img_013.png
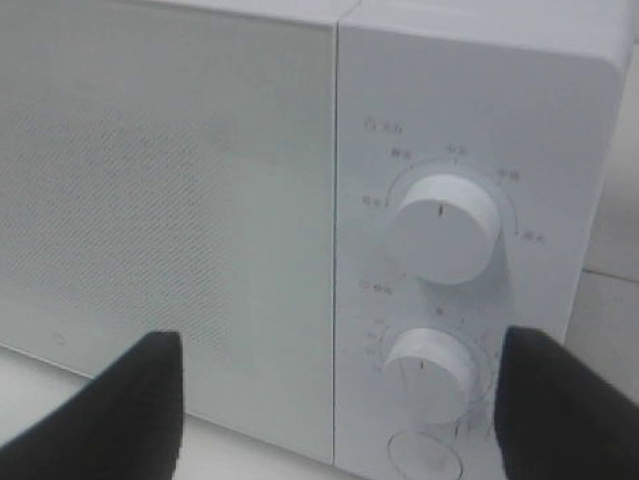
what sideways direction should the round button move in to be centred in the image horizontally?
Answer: left
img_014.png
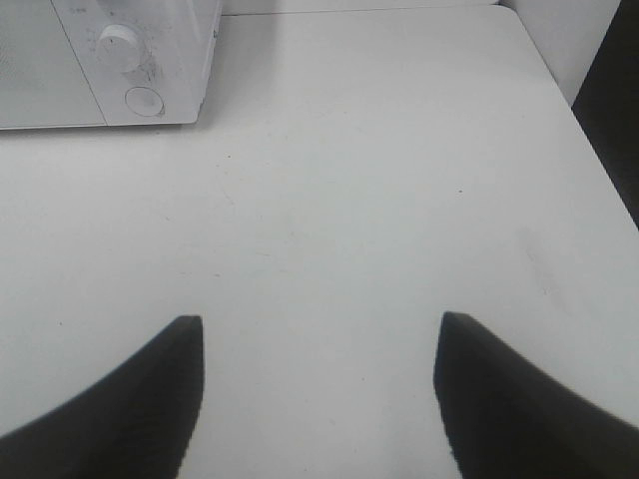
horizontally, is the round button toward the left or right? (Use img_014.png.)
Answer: left
